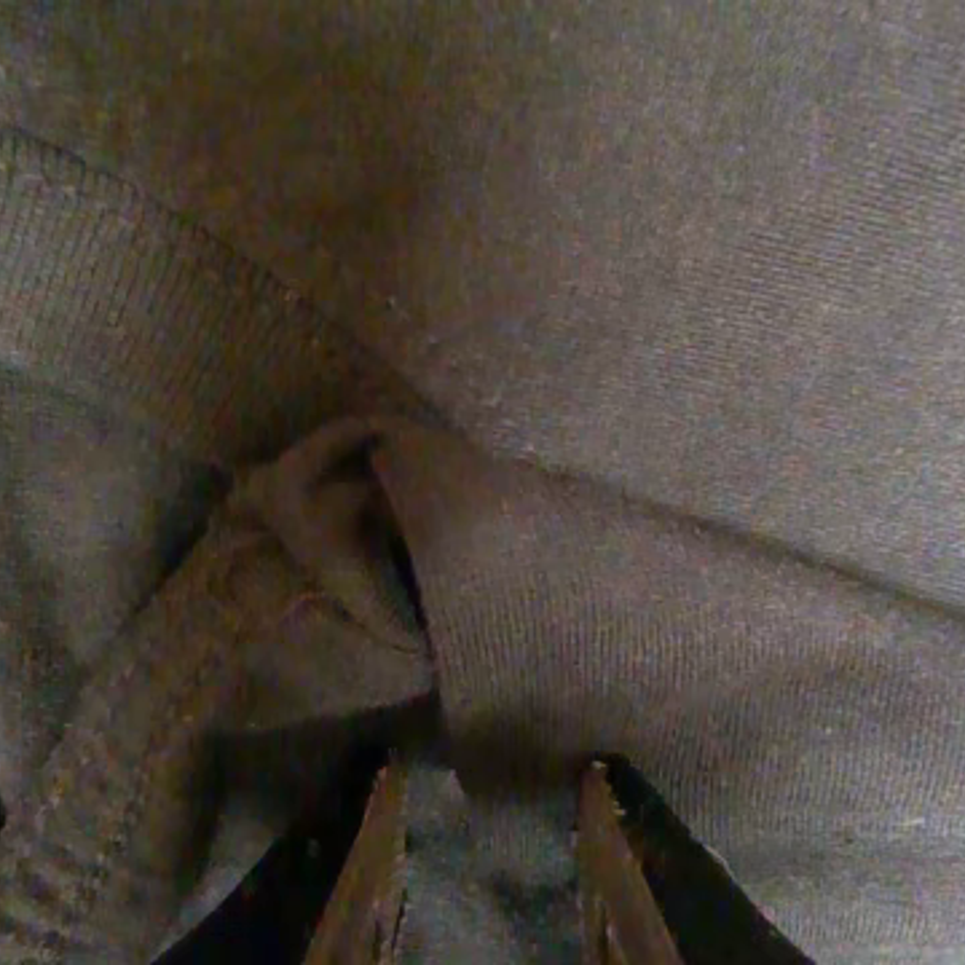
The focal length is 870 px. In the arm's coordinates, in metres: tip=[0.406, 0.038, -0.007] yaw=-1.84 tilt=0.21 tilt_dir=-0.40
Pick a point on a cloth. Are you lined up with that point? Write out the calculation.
Cloth: pixel (818, 304)
Going straight down, the gripper lands at: (487, 792)
Gap right in the picture ~ 0.032 m
Gap up in the picture ~ 0.052 m
Picture right, in the arm's axes = (cos(yaw), sin(yaw)) = (cos(-1.84), sin(-1.84)) = (-0.266, -0.964)
Picture up, in the arm's axes = (-sin(yaw), cos(yaw)) = (0.964, -0.266)
Move = gap right * picture right + gap up * picture up = 0.032 * (-0.266, -0.964) + 0.052 * (0.964, -0.266) = (0.042, -0.045) m
Target = tip + move = (0.406, 0.038) + (0.042, -0.045) = (0.448, -0.007) m
Distance to move = sqrt(0.042**2 + (-0.045)**2) = 0.062 m
Lined up (within 0.02 m)? 0.062 >= 0.02, so no
